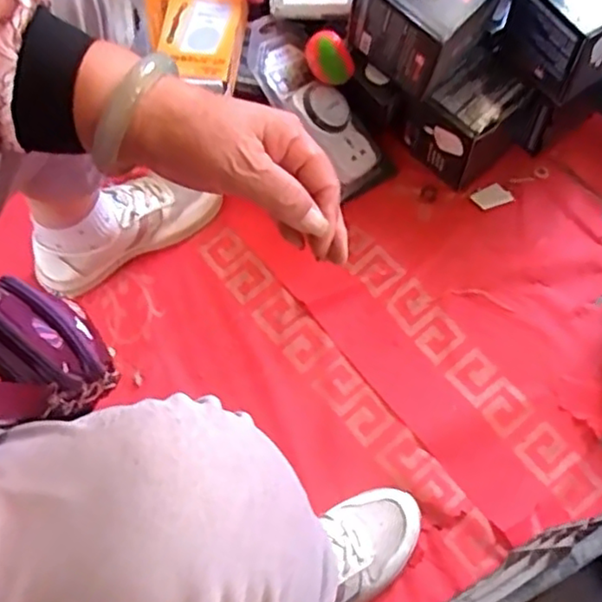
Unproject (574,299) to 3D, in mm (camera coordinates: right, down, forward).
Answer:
(332, -2, 760)

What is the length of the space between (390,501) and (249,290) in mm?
308

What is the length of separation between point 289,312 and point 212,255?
0.127 m

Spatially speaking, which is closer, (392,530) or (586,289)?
(392,530)

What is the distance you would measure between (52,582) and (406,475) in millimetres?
504

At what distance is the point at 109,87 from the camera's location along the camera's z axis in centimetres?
35.5

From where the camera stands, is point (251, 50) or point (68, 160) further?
point (251, 50)

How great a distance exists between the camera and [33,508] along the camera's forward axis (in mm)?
264

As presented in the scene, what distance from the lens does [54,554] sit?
25.3cm

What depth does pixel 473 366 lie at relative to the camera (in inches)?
29.25

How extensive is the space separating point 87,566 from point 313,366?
0.520m

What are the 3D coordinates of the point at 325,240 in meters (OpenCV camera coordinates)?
(0.015, -0.035, 0.381)

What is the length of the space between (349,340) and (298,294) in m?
0.088

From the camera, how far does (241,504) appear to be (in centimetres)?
26.7

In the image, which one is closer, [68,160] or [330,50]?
[68,160]

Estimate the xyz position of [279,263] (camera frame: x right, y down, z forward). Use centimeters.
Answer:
(-2.6, -4.7, 82.8)

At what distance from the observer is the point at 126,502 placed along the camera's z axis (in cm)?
25.6

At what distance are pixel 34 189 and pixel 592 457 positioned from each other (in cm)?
64.1

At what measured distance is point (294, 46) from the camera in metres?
0.805

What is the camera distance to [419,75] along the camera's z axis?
71.9cm

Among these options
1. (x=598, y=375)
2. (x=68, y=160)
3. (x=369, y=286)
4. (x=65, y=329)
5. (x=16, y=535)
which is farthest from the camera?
(x=369, y=286)

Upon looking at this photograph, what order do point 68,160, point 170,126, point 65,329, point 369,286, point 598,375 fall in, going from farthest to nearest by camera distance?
point 369,286, point 598,375, point 68,160, point 65,329, point 170,126

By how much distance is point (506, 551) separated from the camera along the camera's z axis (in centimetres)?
66.2
